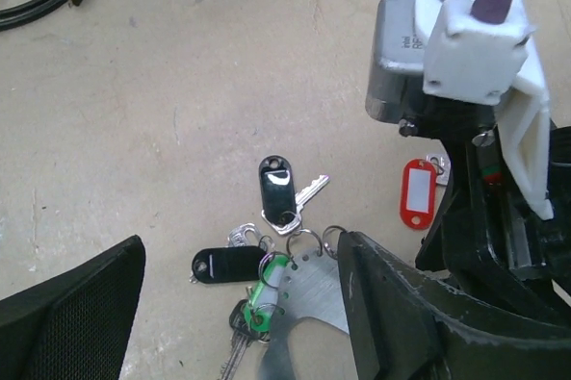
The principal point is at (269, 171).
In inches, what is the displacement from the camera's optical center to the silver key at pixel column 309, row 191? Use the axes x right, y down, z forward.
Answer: [1.1, 0.6, 11.1]
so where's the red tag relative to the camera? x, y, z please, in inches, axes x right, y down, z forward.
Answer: [3.9, 0.8, 11.0]
